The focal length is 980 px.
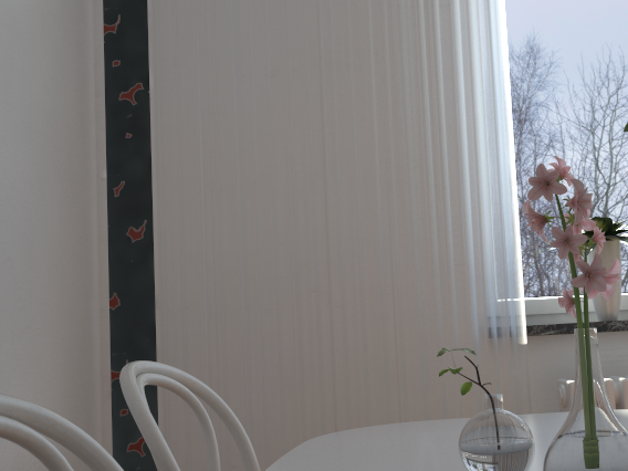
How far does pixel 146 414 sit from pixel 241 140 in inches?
61.9

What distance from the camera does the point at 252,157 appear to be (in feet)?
9.23

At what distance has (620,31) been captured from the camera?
3.19m

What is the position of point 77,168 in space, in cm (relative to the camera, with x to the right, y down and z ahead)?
(-62, -18, 263)

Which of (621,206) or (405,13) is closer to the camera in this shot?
(405,13)

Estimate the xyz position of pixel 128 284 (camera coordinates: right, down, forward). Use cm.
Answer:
(-52, 14, 285)

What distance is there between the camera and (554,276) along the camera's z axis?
311 cm

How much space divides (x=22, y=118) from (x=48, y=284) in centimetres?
39

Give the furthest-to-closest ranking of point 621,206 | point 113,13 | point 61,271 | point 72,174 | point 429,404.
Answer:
point 621,206 > point 113,13 > point 429,404 > point 72,174 > point 61,271

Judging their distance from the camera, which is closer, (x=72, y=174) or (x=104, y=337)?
(x=72, y=174)

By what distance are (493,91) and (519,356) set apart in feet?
2.54

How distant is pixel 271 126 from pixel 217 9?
1.22 ft

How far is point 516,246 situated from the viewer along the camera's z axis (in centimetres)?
277

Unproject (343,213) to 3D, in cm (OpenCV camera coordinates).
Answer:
(8, -6, 278)

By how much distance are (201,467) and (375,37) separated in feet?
4.27

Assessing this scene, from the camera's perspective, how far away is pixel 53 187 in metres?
2.37

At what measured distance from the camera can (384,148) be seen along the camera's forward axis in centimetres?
280

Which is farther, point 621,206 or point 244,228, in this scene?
point 621,206

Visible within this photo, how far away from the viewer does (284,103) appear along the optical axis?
282 cm

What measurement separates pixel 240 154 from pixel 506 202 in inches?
30.5

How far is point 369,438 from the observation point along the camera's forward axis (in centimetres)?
160

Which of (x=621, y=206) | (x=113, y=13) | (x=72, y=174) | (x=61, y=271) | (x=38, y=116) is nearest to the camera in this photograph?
(x=38, y=116)

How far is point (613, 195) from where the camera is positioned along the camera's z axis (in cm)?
314
